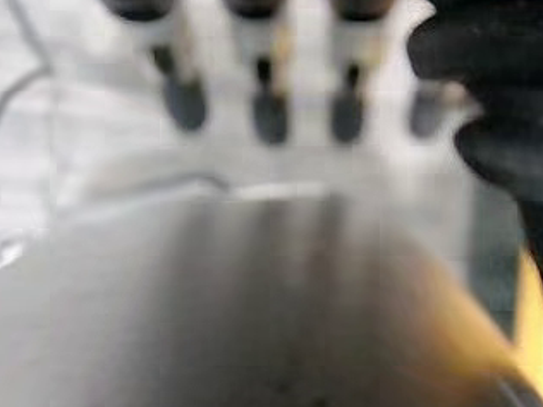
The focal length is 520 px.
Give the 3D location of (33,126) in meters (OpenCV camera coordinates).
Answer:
(-0.235, -0.075, 0.533)

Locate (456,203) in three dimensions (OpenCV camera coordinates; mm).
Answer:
(247, 1, 685)

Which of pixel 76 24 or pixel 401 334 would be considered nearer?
pixel 401 334

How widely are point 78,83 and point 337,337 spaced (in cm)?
52.8

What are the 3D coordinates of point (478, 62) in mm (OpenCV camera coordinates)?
(25, -17, 63)

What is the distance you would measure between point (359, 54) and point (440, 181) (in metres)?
0.565

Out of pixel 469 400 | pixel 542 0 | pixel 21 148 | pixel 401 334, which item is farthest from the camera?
pixel 21 148

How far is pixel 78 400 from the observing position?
0.197 ft

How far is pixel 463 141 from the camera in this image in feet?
0.231

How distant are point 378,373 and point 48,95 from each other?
0.534 meters

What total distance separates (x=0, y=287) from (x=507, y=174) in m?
0.089

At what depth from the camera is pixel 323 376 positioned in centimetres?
7.0

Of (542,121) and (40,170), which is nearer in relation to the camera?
(542,121)

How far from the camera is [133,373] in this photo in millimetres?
65

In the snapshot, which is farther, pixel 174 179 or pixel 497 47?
pixel 174 179

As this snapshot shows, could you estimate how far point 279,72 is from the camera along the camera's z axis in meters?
0.167

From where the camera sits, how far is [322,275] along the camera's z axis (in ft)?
0.371

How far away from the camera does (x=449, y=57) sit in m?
0.067

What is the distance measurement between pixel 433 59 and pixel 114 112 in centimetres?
52.5

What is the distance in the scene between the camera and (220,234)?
0.136 metres

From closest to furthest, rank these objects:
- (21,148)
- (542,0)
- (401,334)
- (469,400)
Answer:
(542,0) → (469,400) → (401,334) → (21,148)

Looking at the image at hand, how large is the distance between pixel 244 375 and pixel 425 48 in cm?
4.9

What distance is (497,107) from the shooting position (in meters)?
0.064
